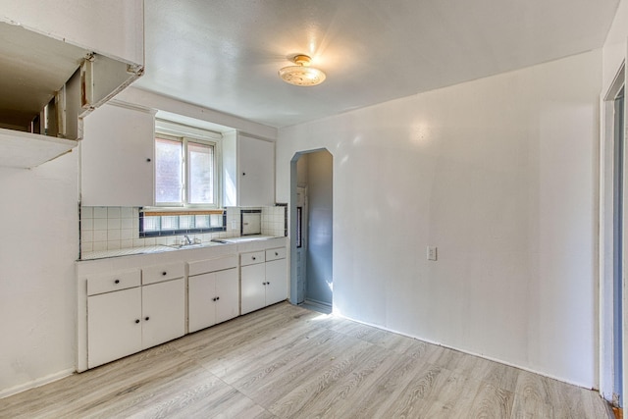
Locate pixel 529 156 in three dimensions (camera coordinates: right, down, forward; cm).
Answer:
(171, -42, 231)

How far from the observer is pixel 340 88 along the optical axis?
275 cm

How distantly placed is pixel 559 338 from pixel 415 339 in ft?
3.76

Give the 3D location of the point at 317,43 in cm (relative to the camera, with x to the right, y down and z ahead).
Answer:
(2, -113, 198)

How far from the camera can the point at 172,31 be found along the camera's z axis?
185cm

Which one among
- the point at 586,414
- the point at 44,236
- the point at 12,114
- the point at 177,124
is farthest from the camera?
the point at 177,124

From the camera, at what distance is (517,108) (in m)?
2.37

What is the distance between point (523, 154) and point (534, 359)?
163 cm

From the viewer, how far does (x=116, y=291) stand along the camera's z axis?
8.23ft

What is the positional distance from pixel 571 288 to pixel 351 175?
217 centimetres

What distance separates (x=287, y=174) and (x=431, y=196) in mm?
2030

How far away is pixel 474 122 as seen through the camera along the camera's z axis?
257cm

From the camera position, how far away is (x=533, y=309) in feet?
7.55

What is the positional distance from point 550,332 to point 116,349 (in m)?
3.53

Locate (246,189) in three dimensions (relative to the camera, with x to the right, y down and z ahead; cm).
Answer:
(-88, -26, 384)

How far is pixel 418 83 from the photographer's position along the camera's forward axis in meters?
2.65

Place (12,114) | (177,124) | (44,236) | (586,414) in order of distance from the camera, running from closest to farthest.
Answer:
1. (12,114)
2. (586,414)
3. (44,236)
4. (177,124)

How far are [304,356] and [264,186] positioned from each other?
7.49 feet

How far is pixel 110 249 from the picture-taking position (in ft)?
9.45

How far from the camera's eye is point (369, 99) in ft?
9.99

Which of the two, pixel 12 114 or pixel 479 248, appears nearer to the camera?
pixel 12 114

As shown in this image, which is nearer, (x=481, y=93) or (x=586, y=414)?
(x=586, y=414)

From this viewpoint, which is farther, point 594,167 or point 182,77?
point 182,77
